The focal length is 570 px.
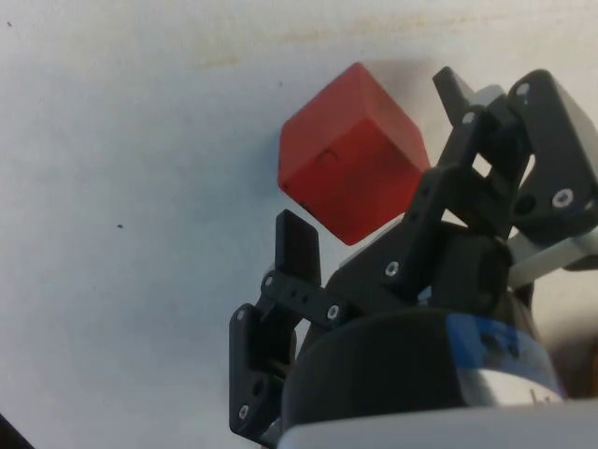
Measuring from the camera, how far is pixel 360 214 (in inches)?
9.42

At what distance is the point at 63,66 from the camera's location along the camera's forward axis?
25.3cm

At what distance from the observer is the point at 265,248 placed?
1.065 feet

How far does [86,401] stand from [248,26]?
0.314 m

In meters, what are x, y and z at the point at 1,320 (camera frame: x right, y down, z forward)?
(-0.192, 0.055, 0.368)

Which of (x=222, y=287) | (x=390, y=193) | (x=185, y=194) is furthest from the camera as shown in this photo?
(x=222, y=287)

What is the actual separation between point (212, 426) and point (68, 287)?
171mm

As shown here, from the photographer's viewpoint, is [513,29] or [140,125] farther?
[140,125]

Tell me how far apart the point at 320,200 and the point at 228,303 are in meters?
0.143

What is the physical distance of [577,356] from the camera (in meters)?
0.388

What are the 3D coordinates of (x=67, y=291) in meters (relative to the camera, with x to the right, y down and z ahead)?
(-0.142, 0.035, 0.350)

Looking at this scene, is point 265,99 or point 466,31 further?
point 265,99

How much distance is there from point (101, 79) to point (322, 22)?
102mm

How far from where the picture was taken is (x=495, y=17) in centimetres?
23.6

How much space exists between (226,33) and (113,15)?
0.047m

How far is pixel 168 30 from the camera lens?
242 mm

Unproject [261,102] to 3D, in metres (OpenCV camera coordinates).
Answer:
(-0.018, -0.061, 0.263)

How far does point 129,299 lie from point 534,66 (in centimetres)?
25.9

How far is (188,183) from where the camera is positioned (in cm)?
29.5

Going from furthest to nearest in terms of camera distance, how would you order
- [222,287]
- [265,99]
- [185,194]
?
[222,287]
[185,194]
[265,99]

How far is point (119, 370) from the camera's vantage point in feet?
1.319

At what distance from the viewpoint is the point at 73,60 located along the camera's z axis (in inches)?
9.89

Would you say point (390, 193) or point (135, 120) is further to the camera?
point (135, 120)
